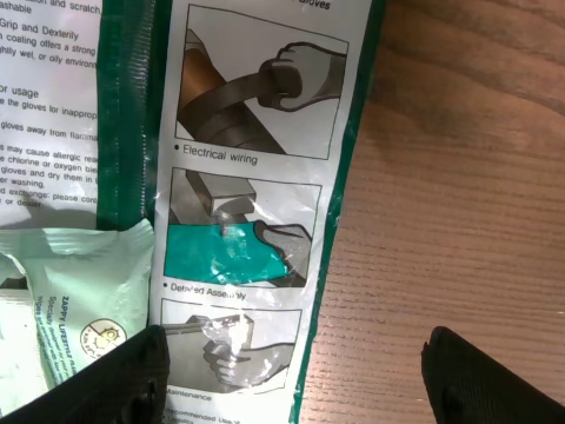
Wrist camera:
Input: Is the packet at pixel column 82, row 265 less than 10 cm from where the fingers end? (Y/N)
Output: Y
